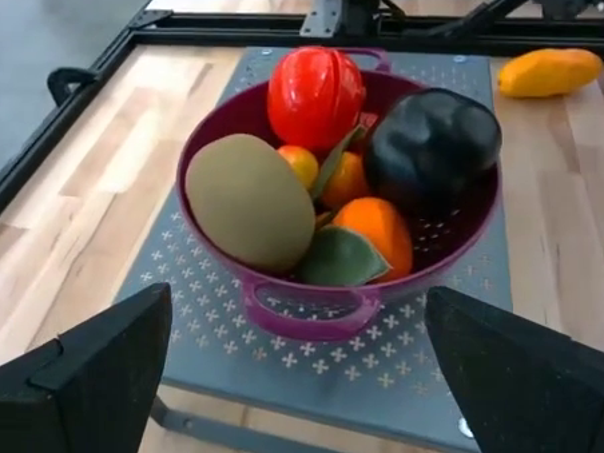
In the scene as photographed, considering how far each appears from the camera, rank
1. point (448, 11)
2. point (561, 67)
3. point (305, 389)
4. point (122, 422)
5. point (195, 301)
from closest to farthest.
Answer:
point (122, 422) → point (305, 389) → point (195, 301) → point (561, 67) → point (448, 11)

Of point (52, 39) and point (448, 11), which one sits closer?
point (448, 11)

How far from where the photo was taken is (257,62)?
39.9cm

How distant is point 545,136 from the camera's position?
0.52 m

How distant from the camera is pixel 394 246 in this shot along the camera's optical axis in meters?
0.18

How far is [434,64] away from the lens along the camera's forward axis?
0.38 metres

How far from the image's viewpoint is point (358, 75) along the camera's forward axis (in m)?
0.24

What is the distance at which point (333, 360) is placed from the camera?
0.22 m

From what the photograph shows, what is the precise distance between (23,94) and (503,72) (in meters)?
2.47

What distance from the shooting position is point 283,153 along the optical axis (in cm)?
23.0

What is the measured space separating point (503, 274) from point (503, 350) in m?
0.18

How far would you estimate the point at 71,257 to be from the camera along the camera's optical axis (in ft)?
1.41

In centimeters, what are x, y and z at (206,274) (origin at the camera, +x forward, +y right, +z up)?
(25.4, -5.7, -2.9)

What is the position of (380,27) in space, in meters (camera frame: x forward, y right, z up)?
(0.651, 0.113, 0.294)

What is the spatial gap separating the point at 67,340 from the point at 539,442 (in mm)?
80

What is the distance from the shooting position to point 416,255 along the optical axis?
0.20 m

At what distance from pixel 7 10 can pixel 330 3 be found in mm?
3354

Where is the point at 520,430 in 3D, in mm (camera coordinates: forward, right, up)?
(78, 37, -35)

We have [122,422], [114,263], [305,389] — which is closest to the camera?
[122,422]

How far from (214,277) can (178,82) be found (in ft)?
1.54

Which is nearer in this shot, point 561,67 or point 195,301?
point 195,301

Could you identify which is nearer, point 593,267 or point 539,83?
point 593,267

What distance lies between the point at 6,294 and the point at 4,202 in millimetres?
136
